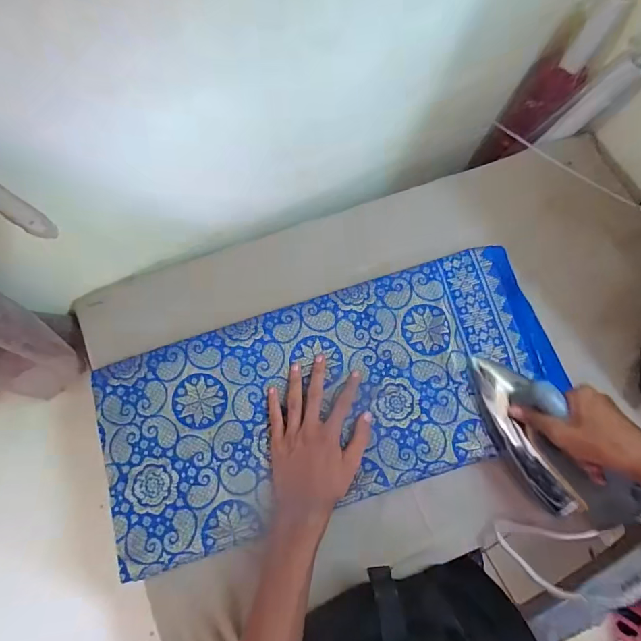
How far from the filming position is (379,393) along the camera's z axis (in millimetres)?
542

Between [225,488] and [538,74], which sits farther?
[538,74]

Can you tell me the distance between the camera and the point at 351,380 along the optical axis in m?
0.546

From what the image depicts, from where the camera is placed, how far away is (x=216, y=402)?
539 millimetres

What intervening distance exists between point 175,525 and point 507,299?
0.504 m

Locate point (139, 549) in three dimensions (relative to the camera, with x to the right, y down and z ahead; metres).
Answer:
(-0.204, 0.258, 0.480)

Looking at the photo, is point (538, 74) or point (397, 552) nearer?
point (397, 552)

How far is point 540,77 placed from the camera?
25.67 inches

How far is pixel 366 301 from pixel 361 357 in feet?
0.244

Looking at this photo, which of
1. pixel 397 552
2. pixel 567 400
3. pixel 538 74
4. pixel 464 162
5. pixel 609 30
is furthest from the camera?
pixel 464 162

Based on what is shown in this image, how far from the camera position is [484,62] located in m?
0.632

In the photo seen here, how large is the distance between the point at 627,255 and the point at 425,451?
41.5 centimetres

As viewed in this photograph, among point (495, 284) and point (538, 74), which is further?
point (538, 74)

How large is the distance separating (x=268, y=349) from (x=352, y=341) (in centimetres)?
11.0

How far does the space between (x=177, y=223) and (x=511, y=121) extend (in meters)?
0.564

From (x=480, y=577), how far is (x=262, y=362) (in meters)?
0.381

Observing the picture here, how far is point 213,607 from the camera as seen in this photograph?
19.28 inches

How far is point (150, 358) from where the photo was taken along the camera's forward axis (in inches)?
21.73

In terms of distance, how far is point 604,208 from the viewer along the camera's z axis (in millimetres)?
620

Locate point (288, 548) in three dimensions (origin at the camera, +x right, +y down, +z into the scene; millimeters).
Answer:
(-33, 232, 434)

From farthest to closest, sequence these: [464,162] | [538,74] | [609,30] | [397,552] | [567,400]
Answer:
1. [464,162]
2. [538,74]
3. [609,30]
4. [397,552]
5. [567,400]

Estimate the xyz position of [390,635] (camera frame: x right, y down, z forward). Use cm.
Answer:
(6.4, 29.0, 39.2)

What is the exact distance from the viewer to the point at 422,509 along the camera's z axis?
51.1cm
